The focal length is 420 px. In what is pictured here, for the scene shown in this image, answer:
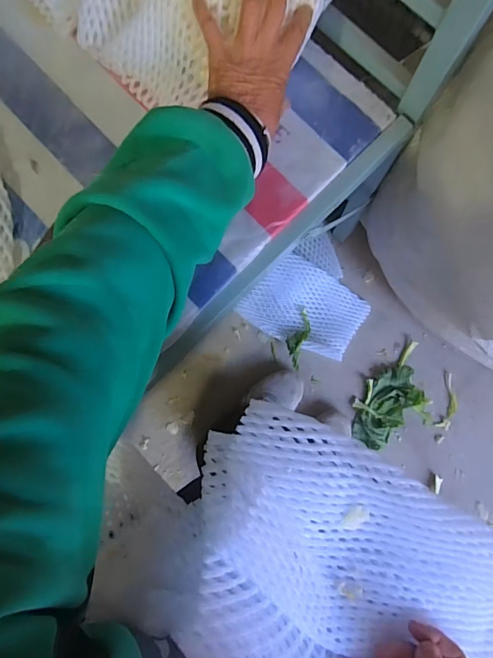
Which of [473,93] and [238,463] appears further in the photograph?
[473,93]

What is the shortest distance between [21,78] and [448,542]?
2.172 feet

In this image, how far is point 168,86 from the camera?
1.464ft

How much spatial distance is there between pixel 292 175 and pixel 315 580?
1.339 feet

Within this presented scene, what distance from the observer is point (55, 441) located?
19.2cm

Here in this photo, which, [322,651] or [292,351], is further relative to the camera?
[292,351]

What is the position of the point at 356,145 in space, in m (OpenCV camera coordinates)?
(0.128, -0.212, 0.493)

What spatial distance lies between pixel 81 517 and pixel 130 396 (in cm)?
9.2

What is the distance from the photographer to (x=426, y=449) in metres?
0.826

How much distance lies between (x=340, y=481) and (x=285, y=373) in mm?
488

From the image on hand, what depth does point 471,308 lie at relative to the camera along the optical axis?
1.708 feet

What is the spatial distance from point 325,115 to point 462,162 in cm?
16.8

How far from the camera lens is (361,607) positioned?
0.336 meters

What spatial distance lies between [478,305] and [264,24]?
0.377 metres

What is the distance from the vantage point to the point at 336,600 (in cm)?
32.8

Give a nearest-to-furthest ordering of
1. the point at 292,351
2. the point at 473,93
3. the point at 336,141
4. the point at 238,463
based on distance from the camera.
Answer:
the point at 238,463 < the point at 473,93 < the point at 336,141 < the point at 292,351

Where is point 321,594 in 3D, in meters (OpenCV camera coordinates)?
(0.059, 0.208, 0.316)

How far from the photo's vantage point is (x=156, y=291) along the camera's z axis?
299 mm

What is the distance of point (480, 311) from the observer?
502mm

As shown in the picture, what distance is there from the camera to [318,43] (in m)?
0.509

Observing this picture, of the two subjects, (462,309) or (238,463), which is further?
(462,309)

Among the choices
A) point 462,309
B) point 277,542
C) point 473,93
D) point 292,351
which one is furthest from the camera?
point 292,351

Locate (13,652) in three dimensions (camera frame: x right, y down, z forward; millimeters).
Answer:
(-72, 100, 126)
